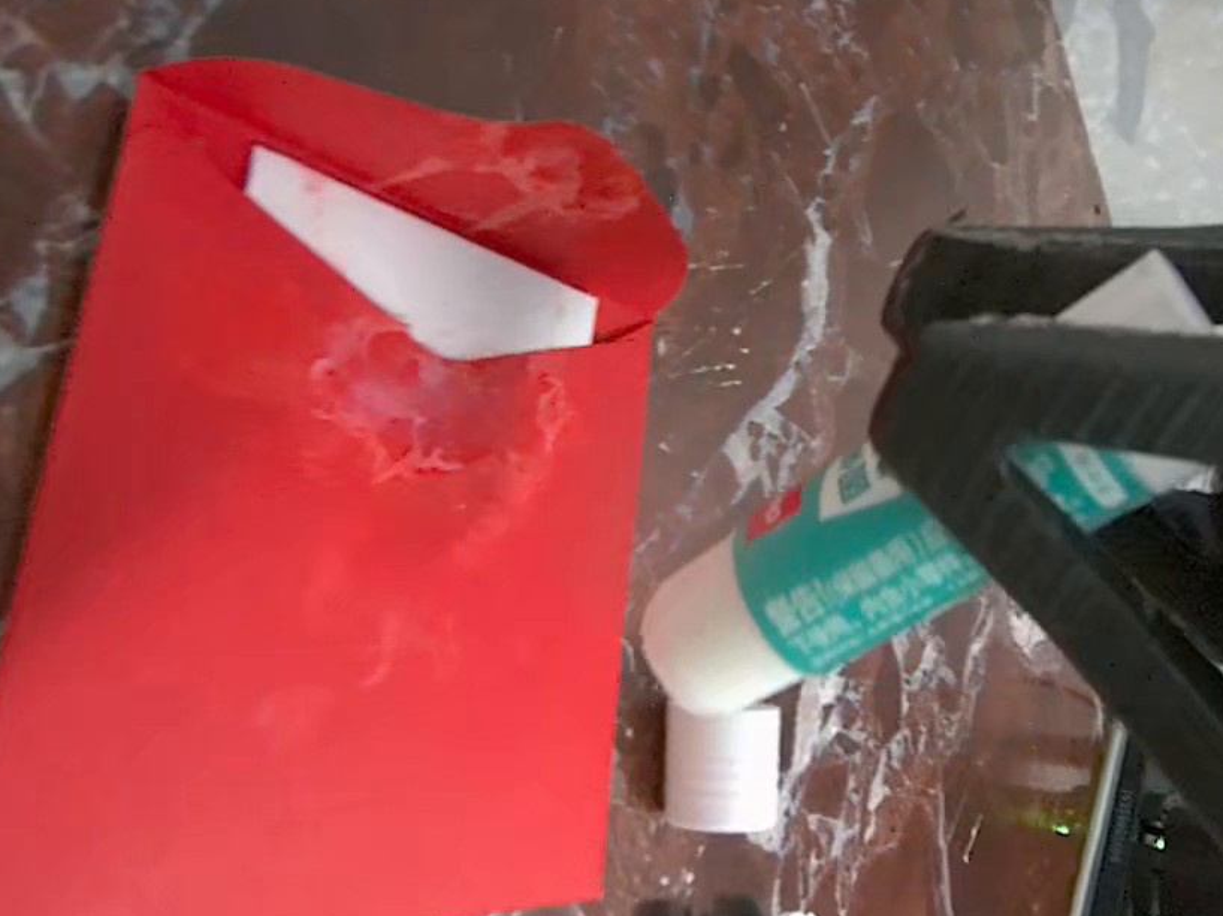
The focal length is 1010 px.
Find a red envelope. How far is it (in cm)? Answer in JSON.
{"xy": [302, 692], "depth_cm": 15.1}
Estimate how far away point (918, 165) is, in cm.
35.0
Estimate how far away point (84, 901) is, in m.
0.127
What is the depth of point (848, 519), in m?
0.129
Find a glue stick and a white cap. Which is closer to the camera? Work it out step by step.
Glue stick: at (840, 567), depth ≈ 12.9 cm
White cap: at (721, 747), depth ≈ 20.3 cm
Comparison: 12.9 < 20.3
Answer: glue stick
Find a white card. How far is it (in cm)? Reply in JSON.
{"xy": [482, 305], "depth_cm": 18.5}
